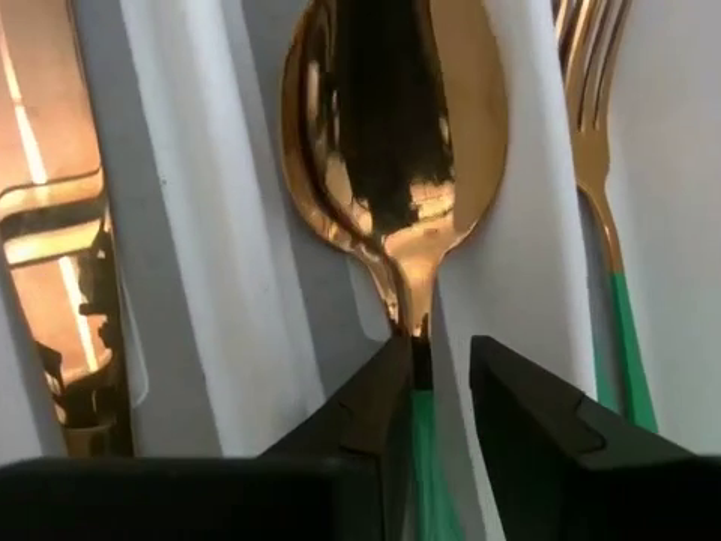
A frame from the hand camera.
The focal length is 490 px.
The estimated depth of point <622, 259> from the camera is 13 cm.
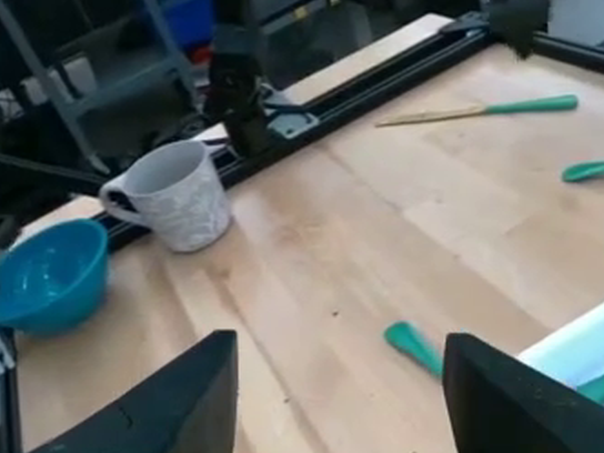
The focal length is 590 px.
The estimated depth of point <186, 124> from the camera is 292 cm.
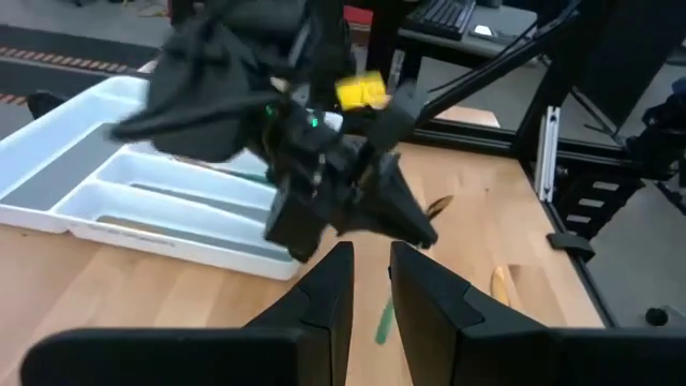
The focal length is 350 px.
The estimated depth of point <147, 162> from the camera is 42 cm.
